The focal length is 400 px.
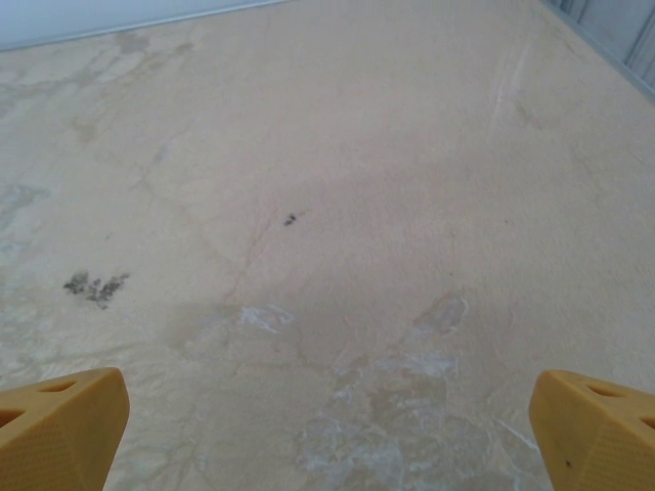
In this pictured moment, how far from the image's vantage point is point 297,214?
0.209 metres

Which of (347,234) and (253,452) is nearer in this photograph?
(253,452)

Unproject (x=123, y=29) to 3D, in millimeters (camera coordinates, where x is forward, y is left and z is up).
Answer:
(351, 177, 188)

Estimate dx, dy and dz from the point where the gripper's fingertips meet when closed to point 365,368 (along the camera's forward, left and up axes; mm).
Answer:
(65, -15, -16)

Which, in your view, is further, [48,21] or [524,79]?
[48,21]

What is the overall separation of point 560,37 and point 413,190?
181mm

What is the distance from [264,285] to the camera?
185 millimetres

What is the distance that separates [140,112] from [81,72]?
8.7cm

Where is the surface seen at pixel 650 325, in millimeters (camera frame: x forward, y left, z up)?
(159, -129, -33)

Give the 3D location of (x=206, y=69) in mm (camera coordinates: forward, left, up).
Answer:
(300, 89, 130)

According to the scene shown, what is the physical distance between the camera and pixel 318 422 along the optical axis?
0.487ft

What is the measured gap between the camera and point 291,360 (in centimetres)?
16.3

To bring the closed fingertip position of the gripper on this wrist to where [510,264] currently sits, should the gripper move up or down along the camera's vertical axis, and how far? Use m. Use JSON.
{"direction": "up", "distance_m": 0.024}

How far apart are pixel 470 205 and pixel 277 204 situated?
9.9cm

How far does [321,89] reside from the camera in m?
0.271

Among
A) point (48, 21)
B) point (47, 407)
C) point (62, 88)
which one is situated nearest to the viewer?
point (47, 407)

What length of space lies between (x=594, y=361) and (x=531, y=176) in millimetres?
99

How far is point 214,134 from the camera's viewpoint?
0.254 m

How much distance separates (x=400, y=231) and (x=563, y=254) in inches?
2.89

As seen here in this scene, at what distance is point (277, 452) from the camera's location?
0.144 meters

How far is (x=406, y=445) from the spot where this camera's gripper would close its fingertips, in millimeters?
67

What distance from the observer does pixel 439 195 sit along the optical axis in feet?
0.681

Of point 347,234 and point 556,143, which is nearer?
point 347,234

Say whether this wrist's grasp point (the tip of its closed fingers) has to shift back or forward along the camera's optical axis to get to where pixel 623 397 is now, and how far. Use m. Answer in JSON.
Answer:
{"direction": "back", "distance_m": 0.018}

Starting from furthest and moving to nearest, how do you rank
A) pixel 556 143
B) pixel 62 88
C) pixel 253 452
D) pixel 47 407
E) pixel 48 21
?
pixel 48 21
pixel 62 88
pixel 556 143
pixel 253 452
pixel 47 407

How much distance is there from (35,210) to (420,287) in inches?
8.55

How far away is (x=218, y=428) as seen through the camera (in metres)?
0.151
